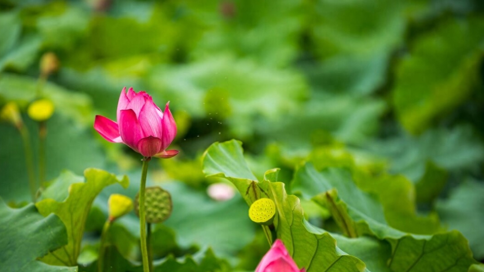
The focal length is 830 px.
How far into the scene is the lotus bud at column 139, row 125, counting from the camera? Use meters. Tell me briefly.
Close to 1.18m.
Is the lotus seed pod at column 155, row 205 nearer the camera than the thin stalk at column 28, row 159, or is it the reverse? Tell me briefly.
Looks like the lotus seed pod.
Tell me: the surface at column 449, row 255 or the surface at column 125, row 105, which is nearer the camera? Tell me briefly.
The surface at column 125, row 105, it seems.
